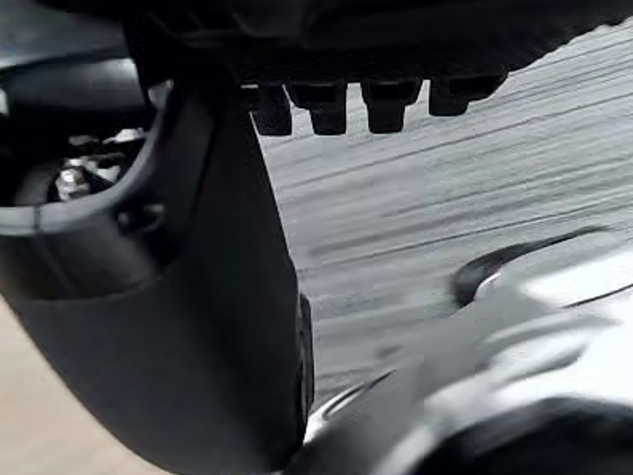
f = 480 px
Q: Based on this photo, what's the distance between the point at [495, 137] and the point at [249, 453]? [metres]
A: My estimate is 0.561 m.
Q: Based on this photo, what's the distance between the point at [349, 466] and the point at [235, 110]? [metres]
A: My estimate is 0.083 m.
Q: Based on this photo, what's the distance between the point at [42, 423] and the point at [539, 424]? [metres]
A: My estimate is 0.394 m.
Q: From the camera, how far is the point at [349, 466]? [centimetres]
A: Roughly 11.0 cm from the viewpoint.
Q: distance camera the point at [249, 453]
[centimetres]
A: It's roughly 8.7 cm from the lens.
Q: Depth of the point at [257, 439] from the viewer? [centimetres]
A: About 8.5 cm.
